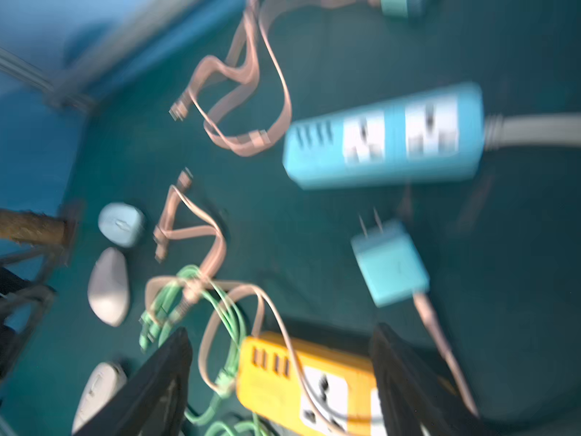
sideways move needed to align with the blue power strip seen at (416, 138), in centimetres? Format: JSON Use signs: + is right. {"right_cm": 11.0}
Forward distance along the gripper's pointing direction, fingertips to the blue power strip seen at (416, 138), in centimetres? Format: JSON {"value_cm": 13.3}
